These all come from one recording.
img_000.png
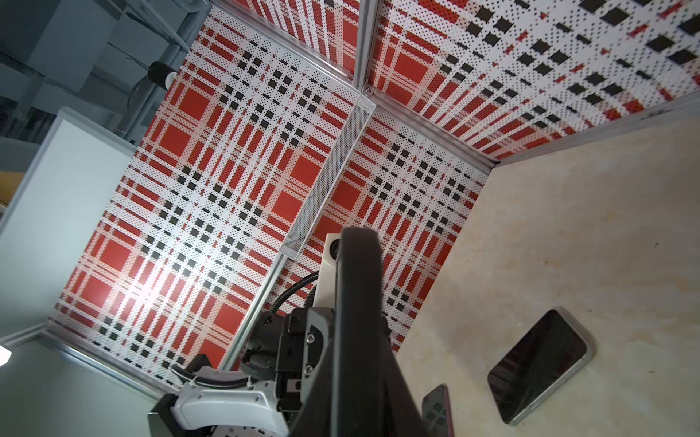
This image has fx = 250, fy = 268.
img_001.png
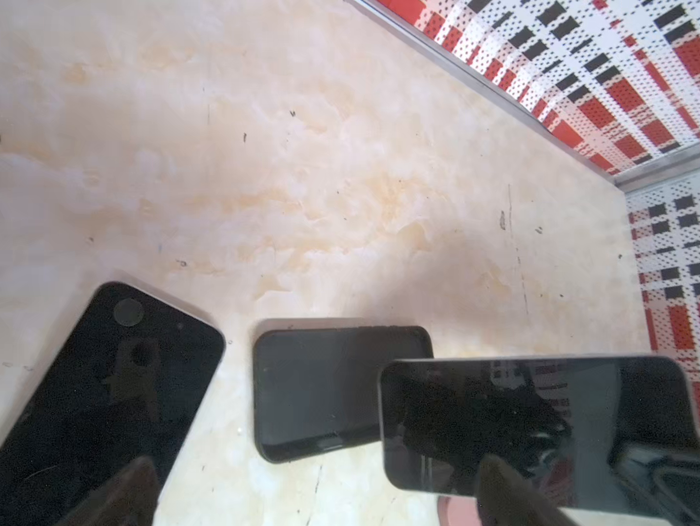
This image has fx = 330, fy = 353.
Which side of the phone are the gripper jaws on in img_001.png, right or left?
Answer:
left
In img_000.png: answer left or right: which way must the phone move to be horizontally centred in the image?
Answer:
left
